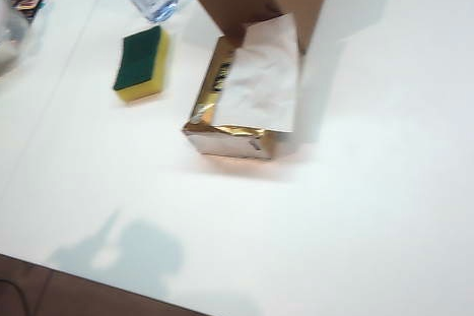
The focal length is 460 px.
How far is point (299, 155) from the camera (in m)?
0.501
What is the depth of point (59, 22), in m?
0.916
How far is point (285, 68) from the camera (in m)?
0.495
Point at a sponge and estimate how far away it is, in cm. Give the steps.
Pixel: (141, 72)
Edge pixels: (136, 99), (145, 31)
Span in pixels = √((145 - 136)² + (99 - 31)²) = 69 px
Actual span ≈ 10.8 cm
Depth = focal length × actual span / span in pixels = 460 × 10.8 / 69 = 72.0 cm
